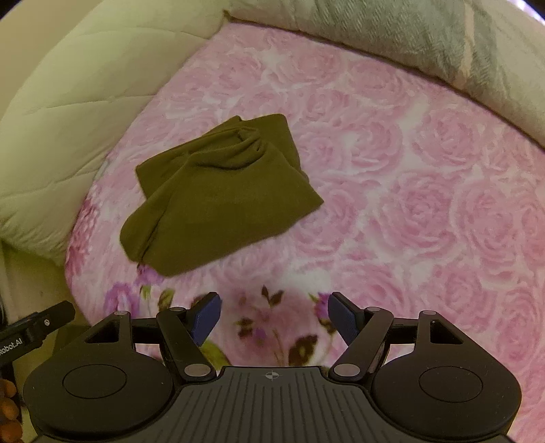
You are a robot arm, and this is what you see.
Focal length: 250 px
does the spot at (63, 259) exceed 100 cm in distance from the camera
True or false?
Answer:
False.
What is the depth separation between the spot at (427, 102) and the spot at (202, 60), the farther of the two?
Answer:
16.0 cm.
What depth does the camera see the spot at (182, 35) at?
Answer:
46.4 cm.
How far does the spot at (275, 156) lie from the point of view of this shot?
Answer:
34.2 cm.
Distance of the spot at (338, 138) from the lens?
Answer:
34.3 cm.
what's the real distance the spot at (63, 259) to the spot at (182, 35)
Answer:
64.9 cm.
